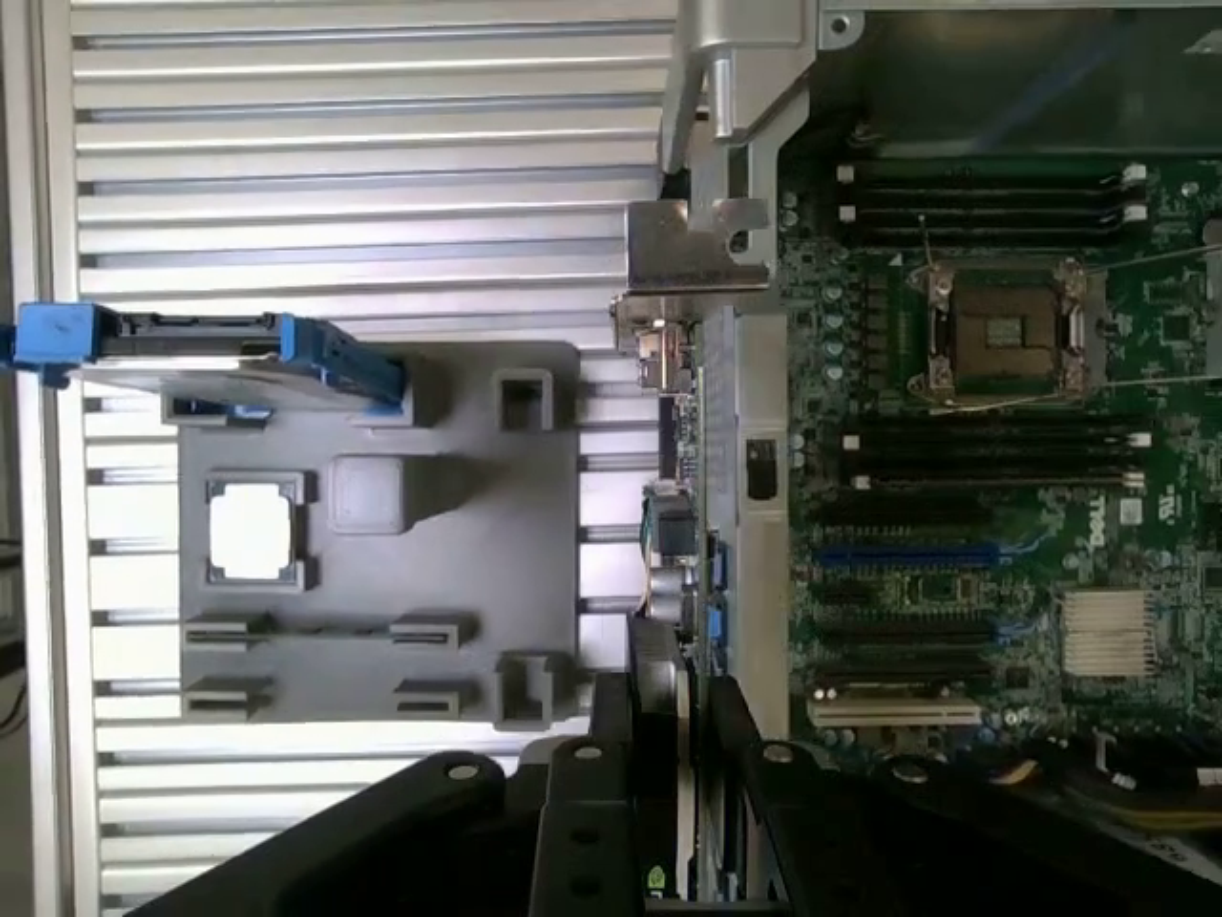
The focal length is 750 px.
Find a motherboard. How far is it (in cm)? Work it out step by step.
Position in the image: (1007, 319)
Edges: (999, 161), (999, 746)
Span in the image = 746 − 161 = 585 px
Real span ≈ 30.4 cm
Distance from the camera = focal length × real span / span in the image = 750 × 30.4 / 585 = 39.0 cm
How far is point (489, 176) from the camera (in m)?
0.414
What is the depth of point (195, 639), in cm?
38.8
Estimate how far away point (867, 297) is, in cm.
38.7
